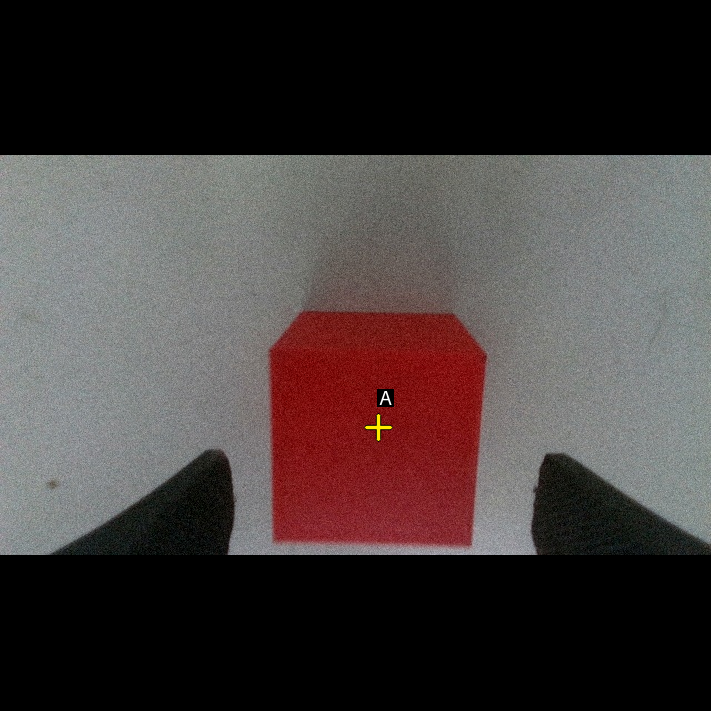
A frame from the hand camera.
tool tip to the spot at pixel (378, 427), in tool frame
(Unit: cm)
left 0.1; up 1.9; back 0.4
